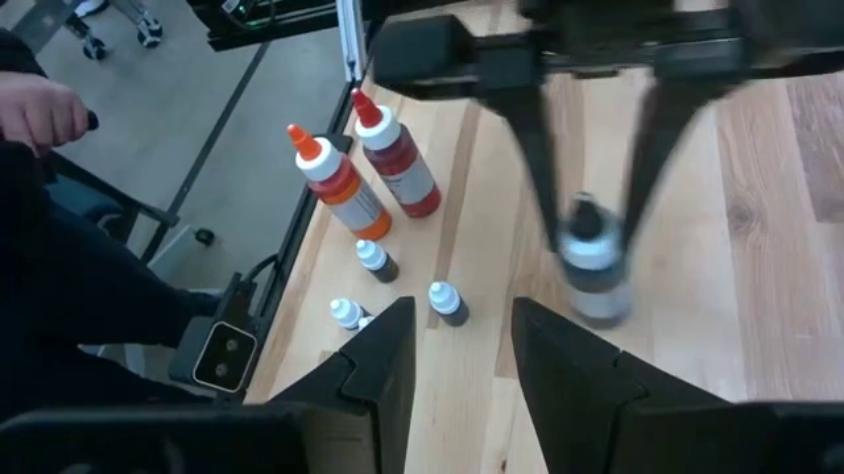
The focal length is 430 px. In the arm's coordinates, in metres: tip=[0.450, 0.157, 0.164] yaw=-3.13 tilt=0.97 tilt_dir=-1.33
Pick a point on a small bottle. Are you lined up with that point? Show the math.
Small bottle: at (391, 150)
Going straight down, the gripper lands at: (534, 427)
Gap right in the picture ≈ -0.064 m
Gap up in the picture ≈ 0.162 m
Picture right, in the arm's axes = (cos(yaw), sin(yaw)) = (cos(-3.13), sin(-3.13)) = (-1.000, -0.012)
Picture up, in the arm's axes = (-sin(yaw), cos(yaw)) = (0.012, -1.000)
Move = gap right · picture right + gap up · picture up = -0.064 · (-1.000, -0.012) + 0.162 · (0.012, -1.000) = (0.066, -0.161) m
New position = tip + move = (0.450, 0.157) + (0.066, -0.161) = (0.516, -0.004) m
Distance to move = √(0.066² + (-0.161)²) = 0.174 m
Lined up (within 0.02 m)? 0.174 ≥ 0.02, so no
